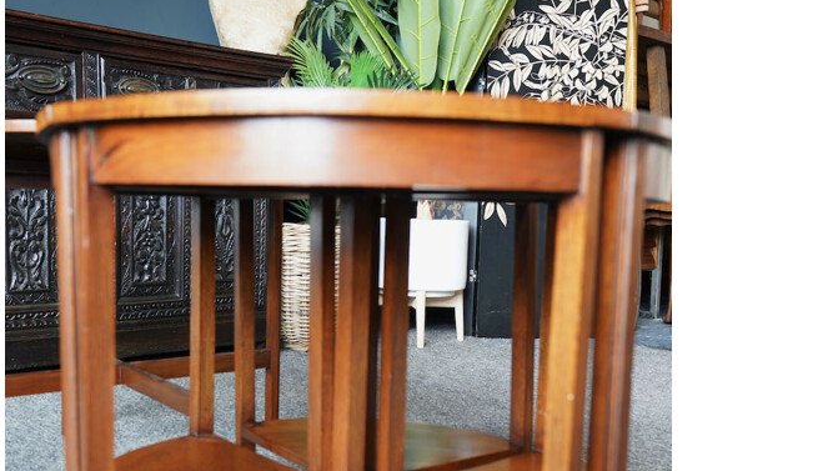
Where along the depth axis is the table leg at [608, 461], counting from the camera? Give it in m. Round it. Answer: 1.01 m.
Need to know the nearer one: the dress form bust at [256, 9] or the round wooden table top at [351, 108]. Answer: That would be the round wooden table top.
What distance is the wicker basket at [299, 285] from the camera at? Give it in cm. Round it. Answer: The wicker basket at [299, 285] sits about 257 cm away.
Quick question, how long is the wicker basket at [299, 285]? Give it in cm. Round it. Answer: Looks like 29 cm.
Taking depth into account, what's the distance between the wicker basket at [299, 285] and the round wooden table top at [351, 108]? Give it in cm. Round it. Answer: Somewhere around 162 cm.
